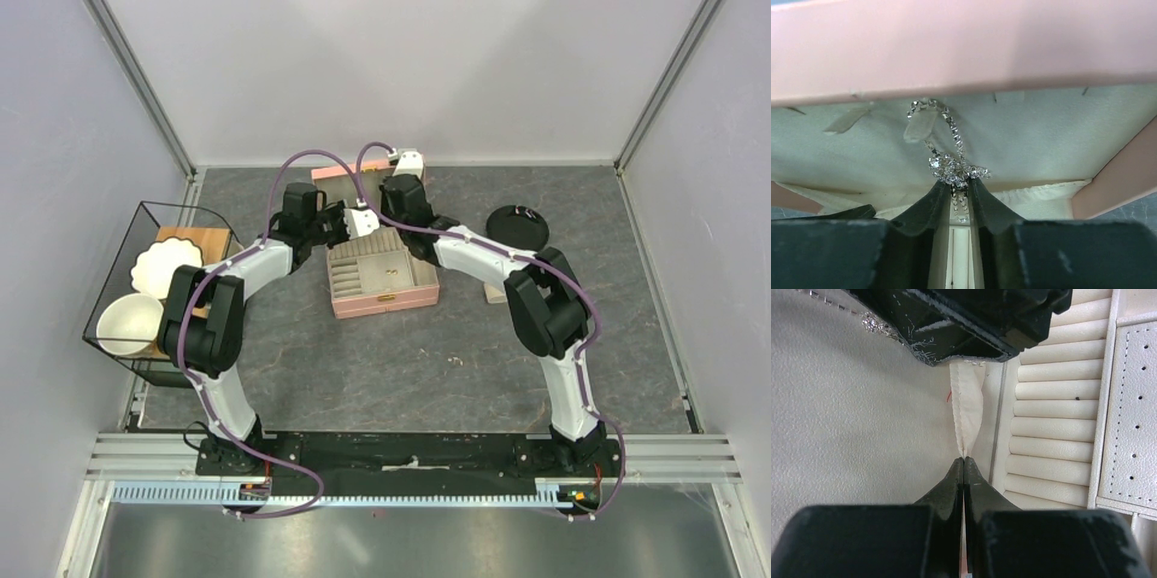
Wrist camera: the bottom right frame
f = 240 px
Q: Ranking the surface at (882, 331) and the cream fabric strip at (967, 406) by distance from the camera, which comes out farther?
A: The cream fabric strip at (967, 406)
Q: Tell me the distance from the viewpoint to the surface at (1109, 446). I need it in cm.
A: 13.8 centimetres
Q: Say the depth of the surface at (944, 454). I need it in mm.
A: 162 millimetres
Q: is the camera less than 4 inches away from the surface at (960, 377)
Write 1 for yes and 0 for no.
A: 0
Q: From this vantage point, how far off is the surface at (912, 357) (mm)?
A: 141 millimetres
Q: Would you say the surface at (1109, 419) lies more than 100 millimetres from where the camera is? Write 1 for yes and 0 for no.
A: 1
